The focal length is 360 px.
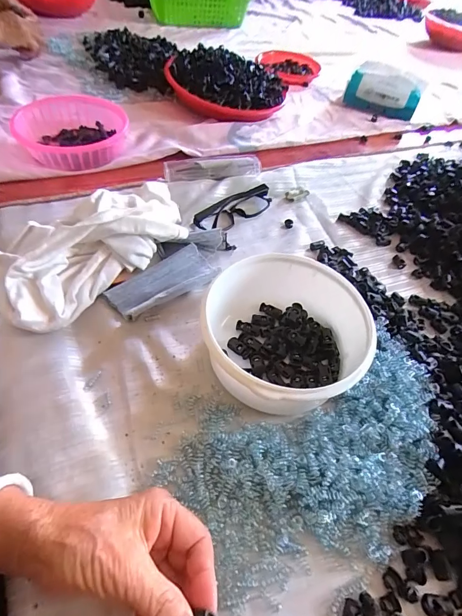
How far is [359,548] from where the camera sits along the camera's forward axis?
28.7 centimetres

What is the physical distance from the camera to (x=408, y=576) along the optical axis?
0.280 m

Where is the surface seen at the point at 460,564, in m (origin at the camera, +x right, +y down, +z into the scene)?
(0.180, 0.202, 0.281)

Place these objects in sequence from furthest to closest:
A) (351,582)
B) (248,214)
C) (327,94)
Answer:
(327,94) > (248,214) > (351,582)

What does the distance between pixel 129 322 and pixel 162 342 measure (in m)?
0.046

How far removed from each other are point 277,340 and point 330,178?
0.370m

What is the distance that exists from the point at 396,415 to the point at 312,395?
0.331ft

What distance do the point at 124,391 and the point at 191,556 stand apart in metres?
0.166

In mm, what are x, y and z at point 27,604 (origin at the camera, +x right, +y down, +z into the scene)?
(-142, 207, 249)

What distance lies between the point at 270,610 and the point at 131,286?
33.0cm

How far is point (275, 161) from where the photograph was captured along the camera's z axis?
0.675m

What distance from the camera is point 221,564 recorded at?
0.271m

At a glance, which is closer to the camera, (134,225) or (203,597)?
(203,597)

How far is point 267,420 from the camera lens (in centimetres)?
34.2

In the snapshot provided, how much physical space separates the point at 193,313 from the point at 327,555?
0.262 metres

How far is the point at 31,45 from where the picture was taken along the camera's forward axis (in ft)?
3.305

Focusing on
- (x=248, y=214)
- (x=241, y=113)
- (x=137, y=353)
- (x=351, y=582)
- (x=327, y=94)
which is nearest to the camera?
(x=351, y=582)

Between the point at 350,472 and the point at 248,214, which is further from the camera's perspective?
the point at 248,214

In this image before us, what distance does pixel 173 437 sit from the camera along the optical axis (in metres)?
0.330

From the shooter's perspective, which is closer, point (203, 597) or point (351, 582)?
point (203, 597)

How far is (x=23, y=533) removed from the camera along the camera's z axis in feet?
0.708

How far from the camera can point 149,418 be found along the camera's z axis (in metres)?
0.338

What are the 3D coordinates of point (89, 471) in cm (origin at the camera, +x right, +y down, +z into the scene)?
(-11.9, 13.8, 30.1)
